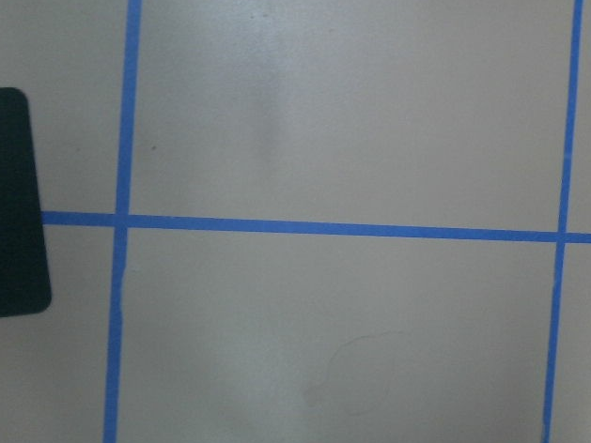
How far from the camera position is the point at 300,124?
14.05 inches

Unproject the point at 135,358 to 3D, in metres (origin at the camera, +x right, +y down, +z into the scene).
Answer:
(-0.125, 0.108, 0.338)

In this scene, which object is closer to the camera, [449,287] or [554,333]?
[449,287]

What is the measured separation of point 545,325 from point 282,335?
25.9 cm

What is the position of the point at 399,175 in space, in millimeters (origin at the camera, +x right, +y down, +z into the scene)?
(91, -40, 378)

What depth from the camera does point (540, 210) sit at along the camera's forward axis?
0.41 meters

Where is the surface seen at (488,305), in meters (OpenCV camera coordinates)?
(0.179, 0.078, 0.404)

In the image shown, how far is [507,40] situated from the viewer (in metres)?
0.39

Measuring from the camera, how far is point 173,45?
1.092 feet

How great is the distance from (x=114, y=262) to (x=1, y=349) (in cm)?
10.1

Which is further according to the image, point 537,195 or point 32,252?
point 537,195

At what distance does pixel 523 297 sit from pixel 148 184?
354 millimetres

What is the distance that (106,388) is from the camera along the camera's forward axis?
0.34 metres

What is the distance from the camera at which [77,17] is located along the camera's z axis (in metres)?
0.32

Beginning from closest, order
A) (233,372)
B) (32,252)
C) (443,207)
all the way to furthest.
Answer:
(32,252) < (233,372) < (443,207)

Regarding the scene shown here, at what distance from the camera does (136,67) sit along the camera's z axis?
328 mm

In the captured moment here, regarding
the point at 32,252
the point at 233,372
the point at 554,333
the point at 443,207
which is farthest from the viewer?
the point at 554,333

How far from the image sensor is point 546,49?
0.40 metres

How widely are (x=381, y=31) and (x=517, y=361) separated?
33.0 cm

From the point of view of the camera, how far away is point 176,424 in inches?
13.68

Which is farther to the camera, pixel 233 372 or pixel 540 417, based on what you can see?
pixel 540 417

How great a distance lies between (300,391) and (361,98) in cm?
25.5

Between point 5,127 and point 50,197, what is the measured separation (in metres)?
0.06
